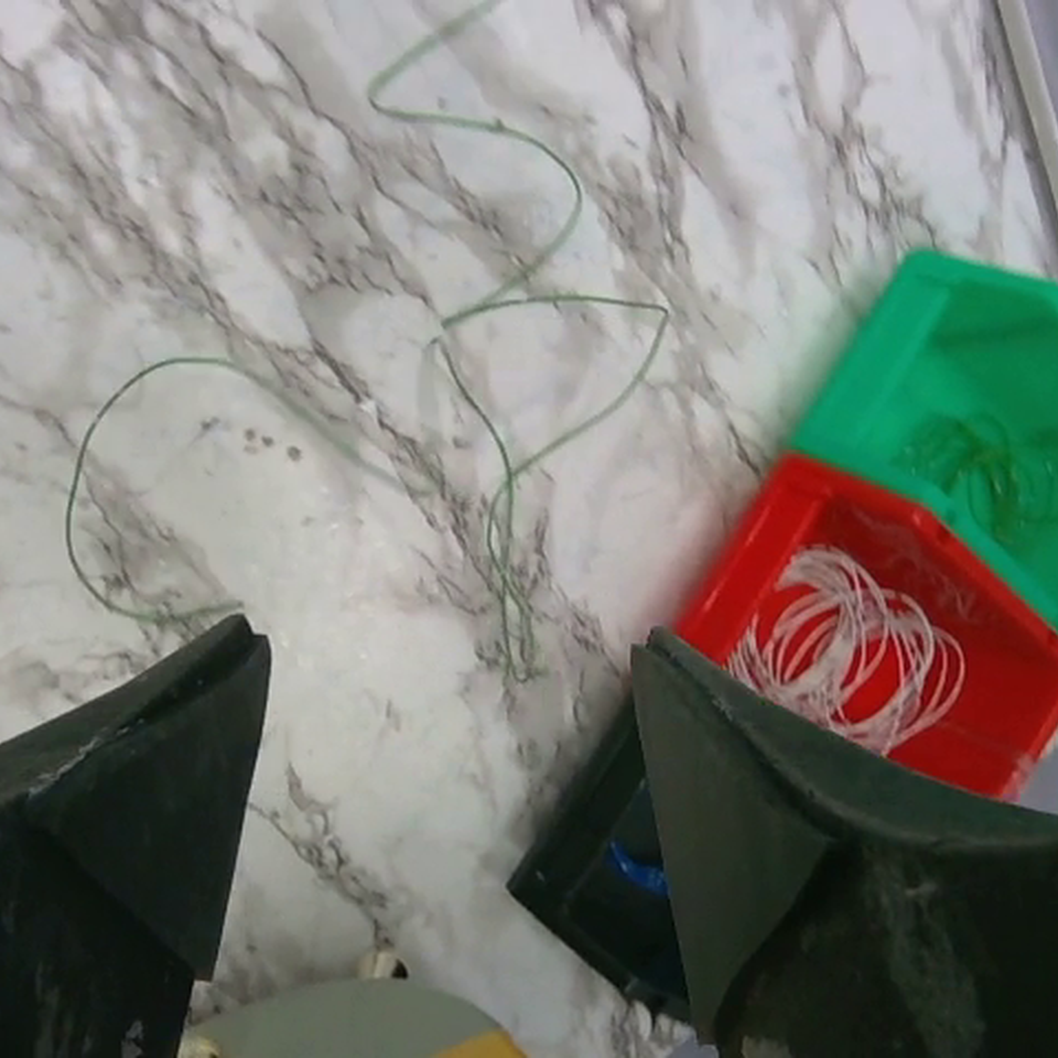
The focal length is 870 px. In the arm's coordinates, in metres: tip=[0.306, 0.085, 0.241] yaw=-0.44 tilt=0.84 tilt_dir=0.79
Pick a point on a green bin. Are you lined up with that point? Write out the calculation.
Green bin: at (975, 397)
Where the gripper would land if it went straight down: (283, 538)
Error right in the image ≈ 0.375 m
Error up in the image ≈ 0.061 m
Image right, in the arm's axes = (cos(yaw), sin(yaw)) = (cos(-0.44), sin(-0.44)) = (0.905, -0.426)
Image up, in the arm's axes = (-sin(yaw), cos(yaw)) = (0.426, 0.905)
Move = error right · image right + error up · image up = 0.375 · (0.905, -0.426) + 0.061 · (0.426, 0.905) = (0.365, -0.105) m
New position = tip + move = (0.306, 0.085) + (0.365, -0.105) = (0.671, -0.020) m
Length of the move = √(0.365² + (-0.105)²) = 0.380 m
Lined up (within 0.02 m)? 0.380 ≥ 0.02, so no
